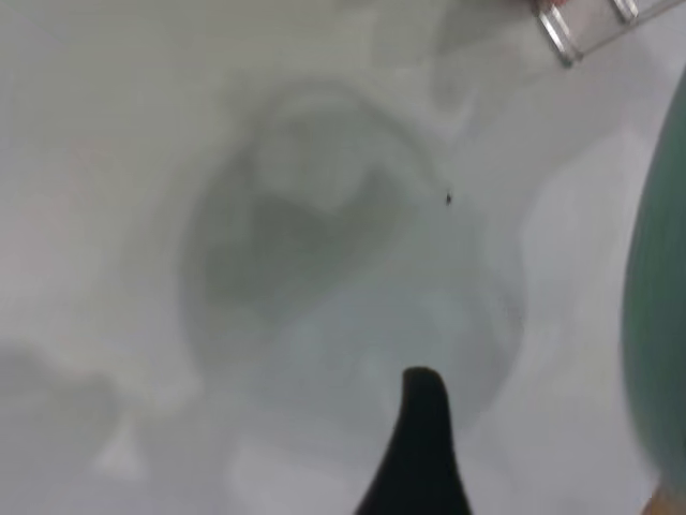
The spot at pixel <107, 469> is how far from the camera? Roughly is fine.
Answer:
Approx. 26 cm.
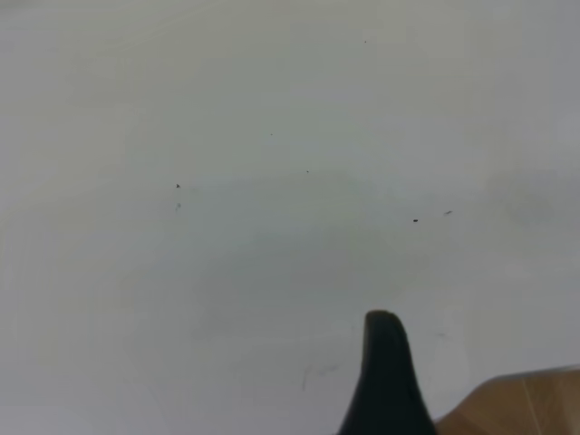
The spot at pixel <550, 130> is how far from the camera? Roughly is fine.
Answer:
Approx. 50 cm.
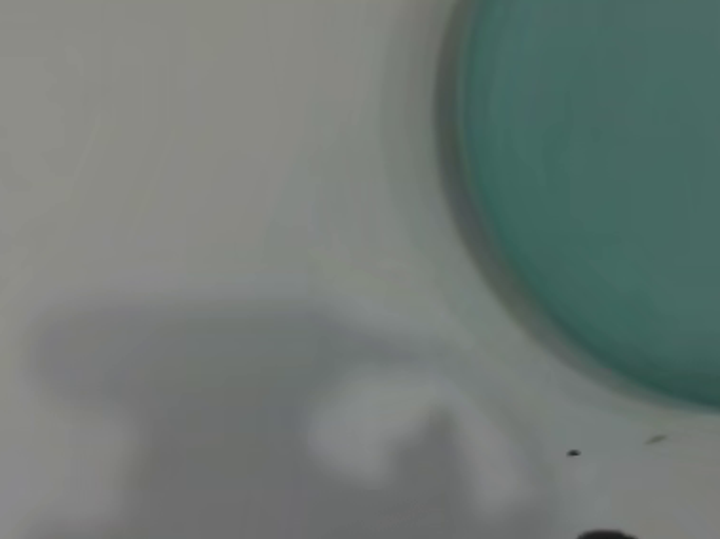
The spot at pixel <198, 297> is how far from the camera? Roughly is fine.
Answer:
Approx. 37 cm.
